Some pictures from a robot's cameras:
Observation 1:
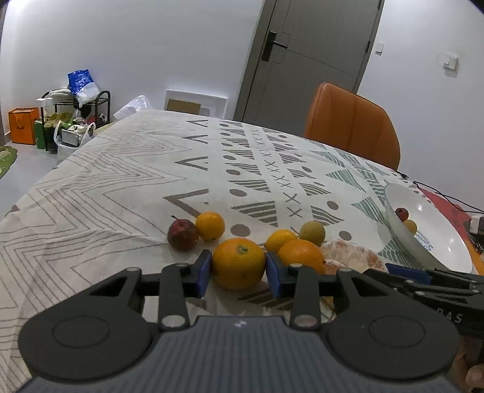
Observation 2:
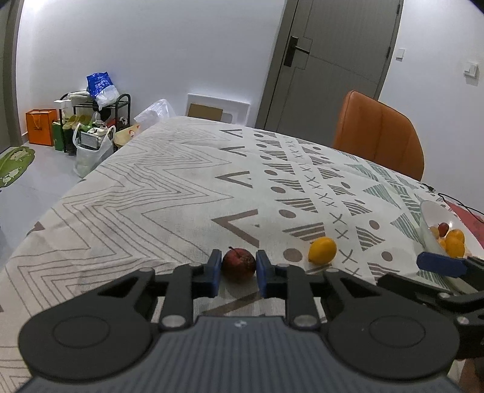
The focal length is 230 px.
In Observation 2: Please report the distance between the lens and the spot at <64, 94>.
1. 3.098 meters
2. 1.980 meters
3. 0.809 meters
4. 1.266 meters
4
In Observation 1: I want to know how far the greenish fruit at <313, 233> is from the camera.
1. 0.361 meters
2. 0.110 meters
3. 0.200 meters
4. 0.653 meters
3
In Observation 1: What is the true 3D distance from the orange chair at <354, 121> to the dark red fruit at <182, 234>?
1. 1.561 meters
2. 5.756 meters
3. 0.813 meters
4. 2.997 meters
3
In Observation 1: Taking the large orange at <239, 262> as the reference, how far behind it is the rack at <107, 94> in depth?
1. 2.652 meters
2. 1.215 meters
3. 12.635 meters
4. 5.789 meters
2
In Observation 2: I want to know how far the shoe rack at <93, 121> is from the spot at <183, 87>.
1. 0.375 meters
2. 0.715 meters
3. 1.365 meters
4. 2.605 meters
2
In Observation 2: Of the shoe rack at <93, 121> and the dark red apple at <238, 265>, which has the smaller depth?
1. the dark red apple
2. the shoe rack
1
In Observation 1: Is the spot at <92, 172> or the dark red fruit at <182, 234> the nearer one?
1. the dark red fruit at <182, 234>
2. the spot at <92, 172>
1
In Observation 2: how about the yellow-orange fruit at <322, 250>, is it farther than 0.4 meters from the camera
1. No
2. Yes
1
